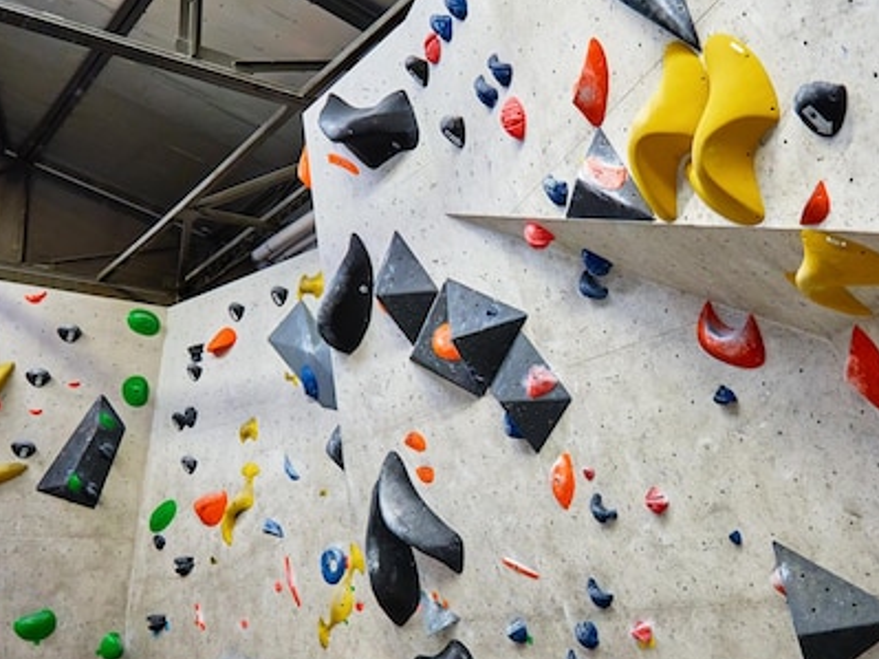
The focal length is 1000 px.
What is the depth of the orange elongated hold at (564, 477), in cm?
318.5
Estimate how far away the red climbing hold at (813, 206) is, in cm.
192.8
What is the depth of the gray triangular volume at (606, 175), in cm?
253.3
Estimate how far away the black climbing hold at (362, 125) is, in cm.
353.7
